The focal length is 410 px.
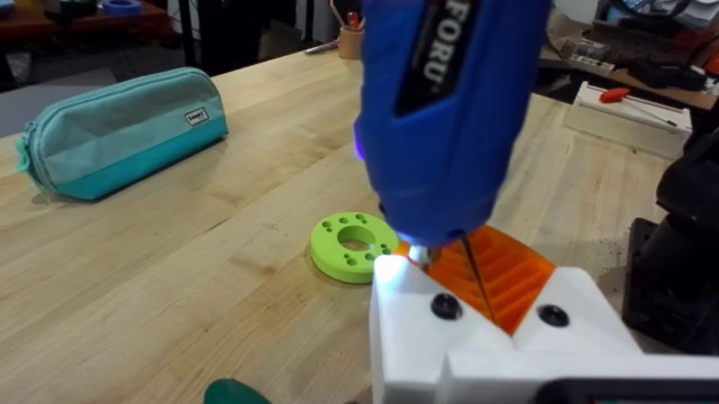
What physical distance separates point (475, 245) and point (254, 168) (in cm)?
40.4

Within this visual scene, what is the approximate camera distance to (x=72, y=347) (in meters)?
0.293

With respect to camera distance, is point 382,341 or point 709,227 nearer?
point 382,341

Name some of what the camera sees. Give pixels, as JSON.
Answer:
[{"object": "lime-green plastic ring", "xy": [354, 246]}]

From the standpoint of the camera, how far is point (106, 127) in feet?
1.320

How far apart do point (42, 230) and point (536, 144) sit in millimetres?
644

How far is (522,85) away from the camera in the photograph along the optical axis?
0.268ft

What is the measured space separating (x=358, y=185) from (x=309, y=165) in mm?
73

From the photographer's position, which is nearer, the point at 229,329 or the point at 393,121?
the point at 393,121

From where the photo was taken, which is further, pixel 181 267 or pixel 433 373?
pixel 181 267

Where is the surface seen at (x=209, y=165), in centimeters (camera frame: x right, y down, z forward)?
(-17.5, -4.9, 48.9)

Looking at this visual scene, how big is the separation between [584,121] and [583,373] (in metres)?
0.755

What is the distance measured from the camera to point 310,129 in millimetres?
601

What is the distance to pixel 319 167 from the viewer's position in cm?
51.8

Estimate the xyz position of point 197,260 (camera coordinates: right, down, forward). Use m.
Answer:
(-0.144, 0.050, 0.370)

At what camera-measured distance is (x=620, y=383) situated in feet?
0.234

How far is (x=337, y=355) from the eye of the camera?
1.029 ft

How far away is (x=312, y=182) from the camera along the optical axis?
0.491 meters
